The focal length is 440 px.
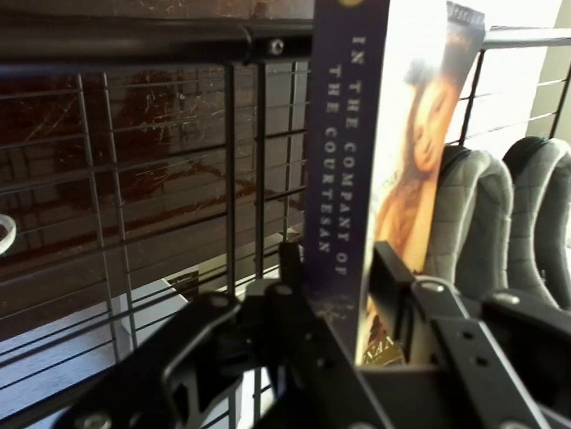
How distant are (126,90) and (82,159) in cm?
8.4

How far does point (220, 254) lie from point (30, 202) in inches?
10.29

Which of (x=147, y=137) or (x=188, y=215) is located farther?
(x=188, y=215)

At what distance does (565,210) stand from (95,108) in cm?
45.1

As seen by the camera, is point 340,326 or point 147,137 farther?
point 147,137

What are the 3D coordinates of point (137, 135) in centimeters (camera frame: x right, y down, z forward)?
(-16.1, -8.6, 46.7)

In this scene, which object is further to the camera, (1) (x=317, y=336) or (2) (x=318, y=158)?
(2) (x=318, y=158)

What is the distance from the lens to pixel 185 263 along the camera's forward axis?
57.2 cm

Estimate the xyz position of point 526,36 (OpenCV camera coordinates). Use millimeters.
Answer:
(162, -120, 307)

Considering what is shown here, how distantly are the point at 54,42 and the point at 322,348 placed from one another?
10.0 cm

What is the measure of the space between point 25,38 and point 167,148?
0.401 metres

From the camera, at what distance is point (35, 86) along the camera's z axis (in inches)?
15.02

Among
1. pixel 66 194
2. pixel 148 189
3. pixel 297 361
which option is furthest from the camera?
pixel 148 189

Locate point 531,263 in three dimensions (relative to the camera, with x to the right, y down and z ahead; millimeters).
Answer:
(190, 38, 351)

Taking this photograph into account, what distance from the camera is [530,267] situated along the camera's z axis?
0.349 meters

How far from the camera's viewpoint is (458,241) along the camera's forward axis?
263 mm

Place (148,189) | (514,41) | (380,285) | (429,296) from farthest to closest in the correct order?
(148,189)
(514,41)
(380,285)
(429,296)

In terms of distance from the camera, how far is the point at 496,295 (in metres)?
0.125

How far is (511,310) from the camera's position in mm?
118

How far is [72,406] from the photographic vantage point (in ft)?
0.269

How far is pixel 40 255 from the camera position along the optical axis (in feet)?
1.427

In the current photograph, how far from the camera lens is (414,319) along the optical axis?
0.126 m

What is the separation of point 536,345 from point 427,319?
0.093ft
